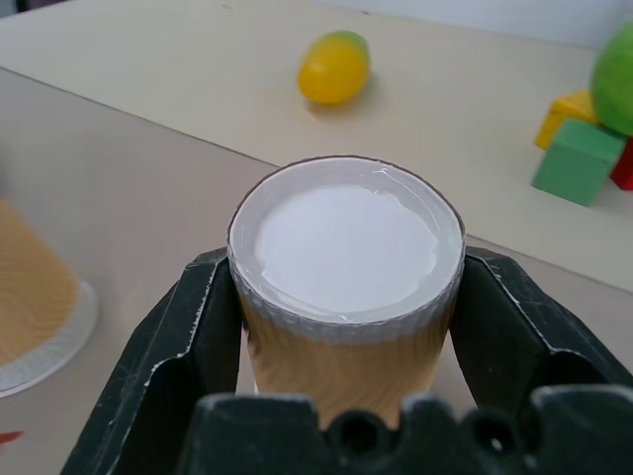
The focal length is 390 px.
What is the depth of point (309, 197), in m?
0.095
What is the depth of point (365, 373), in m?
0.077
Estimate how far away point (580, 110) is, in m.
0.287
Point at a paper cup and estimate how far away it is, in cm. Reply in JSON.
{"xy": [346, 244], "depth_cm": 8.5}
